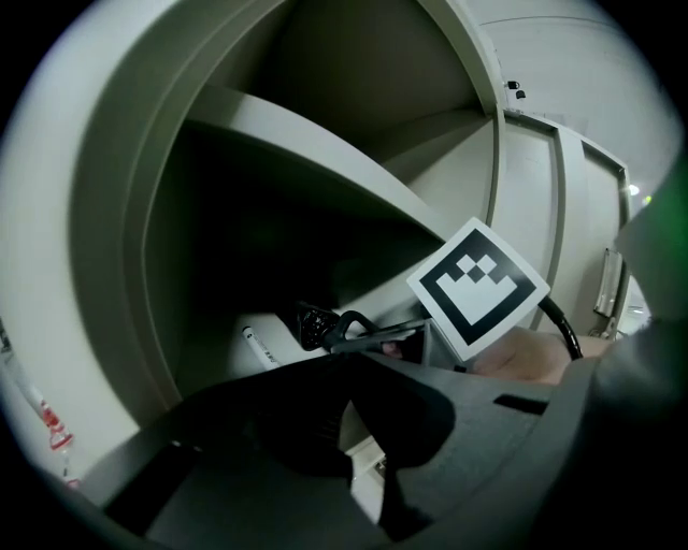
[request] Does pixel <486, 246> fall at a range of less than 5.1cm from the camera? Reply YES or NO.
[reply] NO
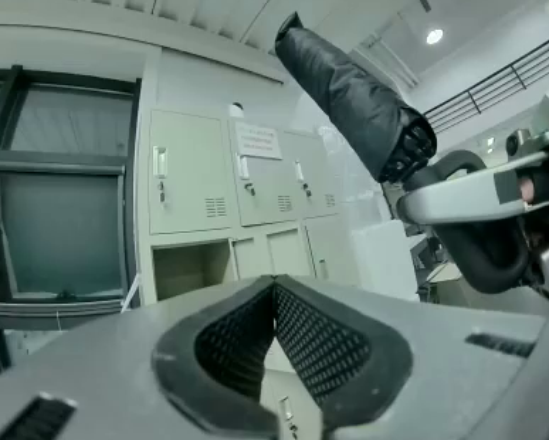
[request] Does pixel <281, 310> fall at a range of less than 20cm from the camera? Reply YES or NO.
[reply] YES
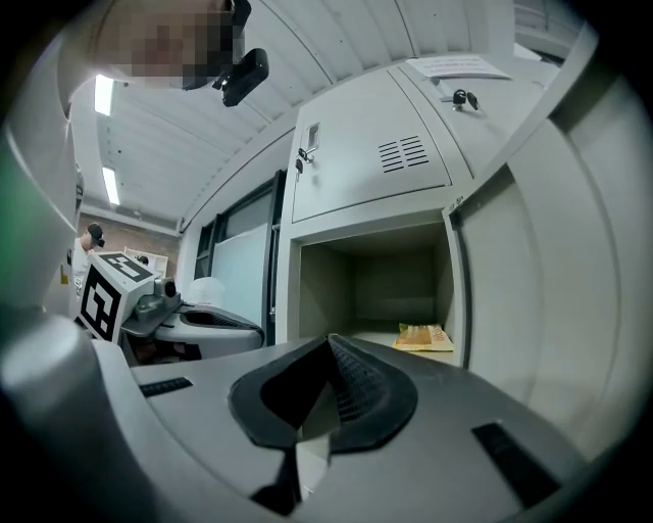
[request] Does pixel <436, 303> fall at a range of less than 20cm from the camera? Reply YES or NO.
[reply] NO
